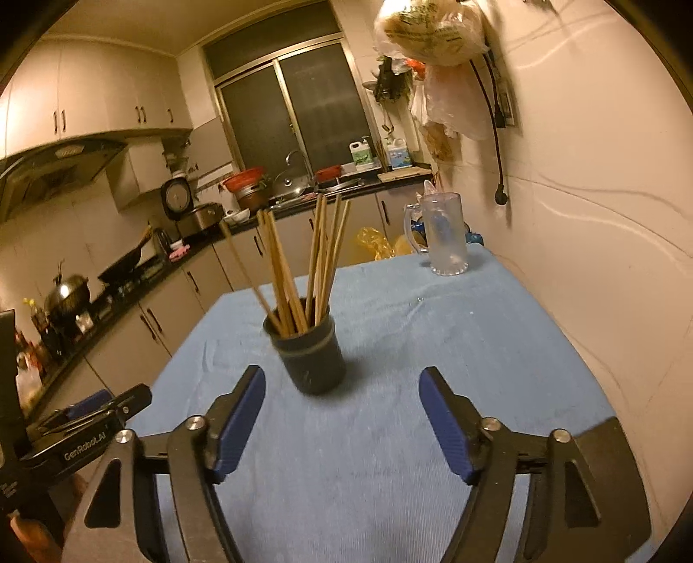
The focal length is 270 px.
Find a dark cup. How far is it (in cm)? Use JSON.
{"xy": [311, 356], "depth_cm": 29.0}
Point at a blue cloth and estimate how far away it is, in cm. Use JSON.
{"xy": [340, 476], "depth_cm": 21.8}
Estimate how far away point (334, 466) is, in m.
0.23
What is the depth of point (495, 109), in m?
0.41
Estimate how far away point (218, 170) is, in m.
1.80
